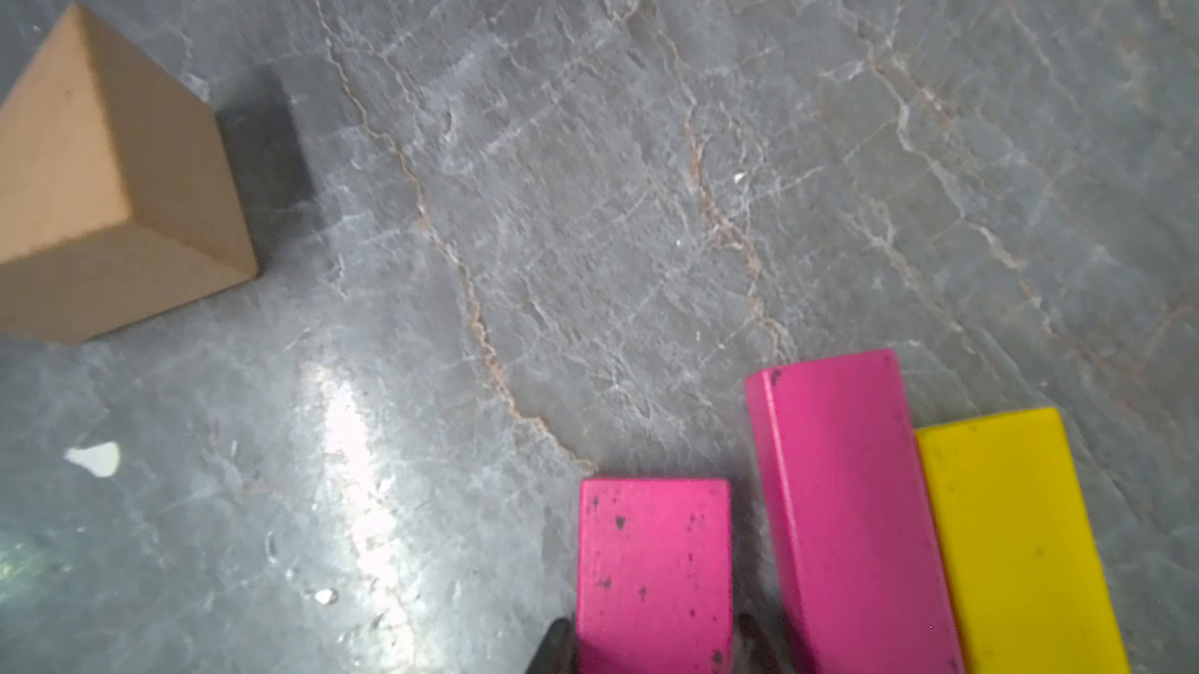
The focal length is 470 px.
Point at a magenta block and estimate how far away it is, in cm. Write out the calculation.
Location: (653, 591)
Opposite edges: (578, 636), (731, 636)
Size in the image = 731 − 578 = 153 px
Actual size ≈ 2.8 cm
Depth = focal length × actual size ÷ size in the image = 470 × 2.8 ÷ 153 = 8.6 cm
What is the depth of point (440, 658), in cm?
9.8
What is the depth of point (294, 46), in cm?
11.5
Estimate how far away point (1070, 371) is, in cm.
11.2
